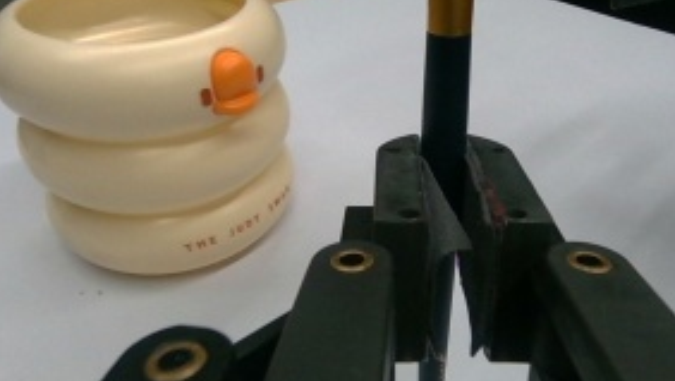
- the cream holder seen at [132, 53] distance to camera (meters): 0.16
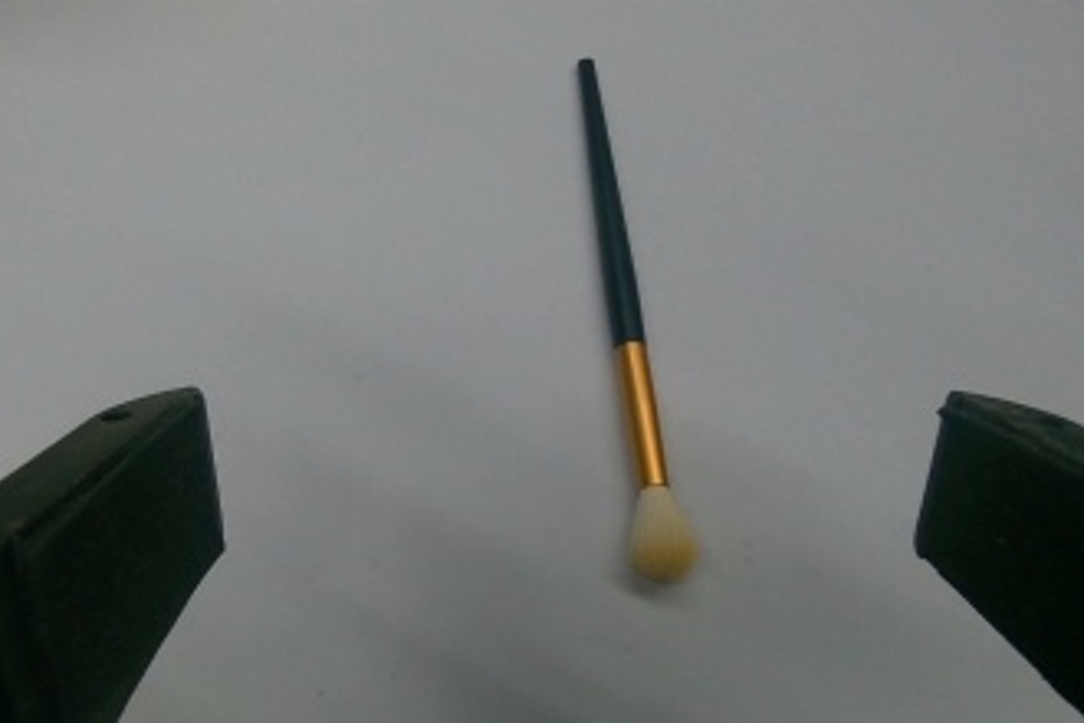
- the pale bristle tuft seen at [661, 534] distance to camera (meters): 0.14
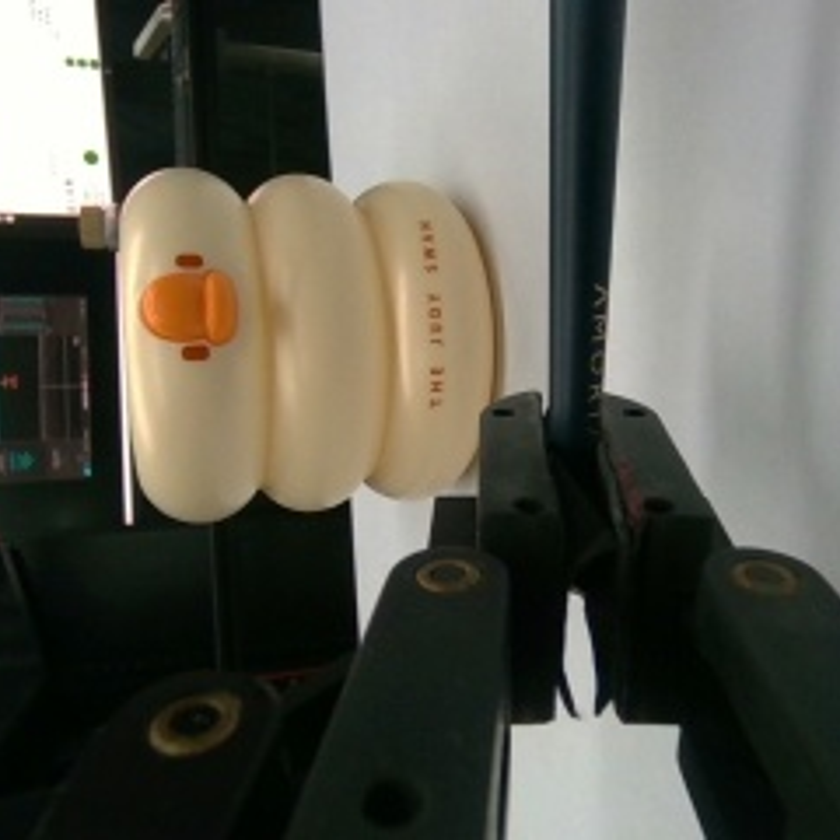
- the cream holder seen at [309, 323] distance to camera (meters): 0.19
